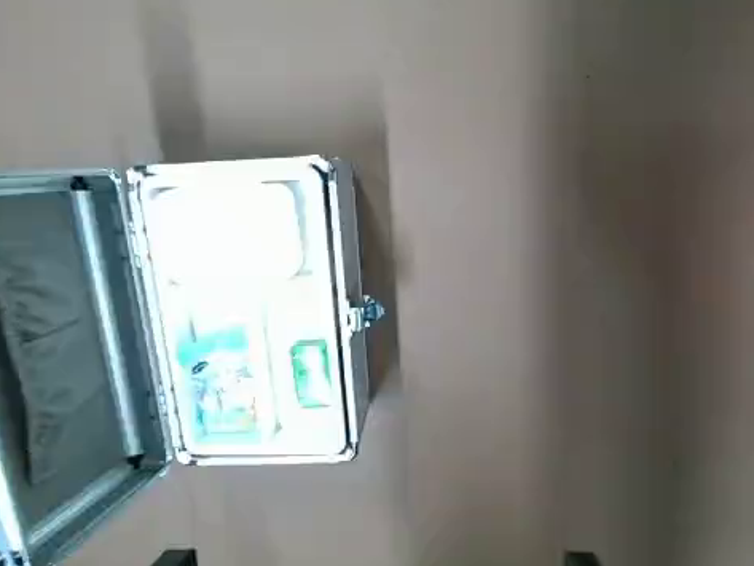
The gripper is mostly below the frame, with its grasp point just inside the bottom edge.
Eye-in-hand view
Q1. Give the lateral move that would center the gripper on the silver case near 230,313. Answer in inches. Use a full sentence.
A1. To be in line with the silver case near 230,313, the fingertips should slide 6.1 inches left.

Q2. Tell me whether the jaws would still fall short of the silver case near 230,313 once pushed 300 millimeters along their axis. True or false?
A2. true

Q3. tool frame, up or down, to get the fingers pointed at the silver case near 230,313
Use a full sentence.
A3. In the end effector's frame, the vertical direction toward the silver case near 230,313 is up.

